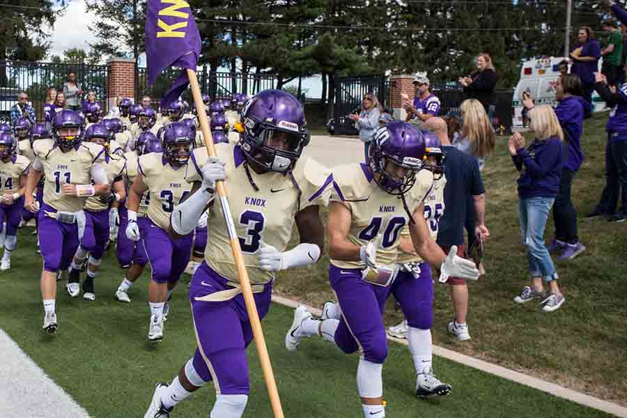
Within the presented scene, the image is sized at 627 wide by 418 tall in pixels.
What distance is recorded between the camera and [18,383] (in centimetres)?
515

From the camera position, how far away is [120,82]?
22.6 metres

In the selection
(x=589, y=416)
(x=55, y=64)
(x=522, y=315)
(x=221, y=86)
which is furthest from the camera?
(x=221, y=86)

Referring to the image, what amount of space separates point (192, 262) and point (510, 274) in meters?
4.14

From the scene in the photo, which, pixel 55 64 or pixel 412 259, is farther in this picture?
pixel 55 64

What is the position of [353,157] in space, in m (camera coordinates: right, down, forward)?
(1.04, -1.34, 17.77)

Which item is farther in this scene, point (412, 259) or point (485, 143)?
point (485, 143)

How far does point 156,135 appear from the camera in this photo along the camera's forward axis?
28.5 feet

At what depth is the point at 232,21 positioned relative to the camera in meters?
35.5

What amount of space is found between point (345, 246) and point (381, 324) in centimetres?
61

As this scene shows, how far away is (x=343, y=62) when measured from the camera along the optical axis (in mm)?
34156

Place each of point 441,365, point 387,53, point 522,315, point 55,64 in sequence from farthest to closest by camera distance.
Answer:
point 387,53 > point 55,64 > point 522,315 > point 441,365

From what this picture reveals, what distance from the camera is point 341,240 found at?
4293mm

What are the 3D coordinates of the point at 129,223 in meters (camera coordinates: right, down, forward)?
(-1.66, 0.13, 6.20)

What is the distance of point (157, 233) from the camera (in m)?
6.38

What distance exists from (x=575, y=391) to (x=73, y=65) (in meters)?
20.4

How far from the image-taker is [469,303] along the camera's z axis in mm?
7578

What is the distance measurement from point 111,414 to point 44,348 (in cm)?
169

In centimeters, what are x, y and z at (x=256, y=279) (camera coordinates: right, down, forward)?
(-32, 39, 381)

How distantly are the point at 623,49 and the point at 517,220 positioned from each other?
4.44 metres

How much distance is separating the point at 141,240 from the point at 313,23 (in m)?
32.7

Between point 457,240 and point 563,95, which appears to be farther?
point 563,95

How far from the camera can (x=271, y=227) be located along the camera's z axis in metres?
3.70
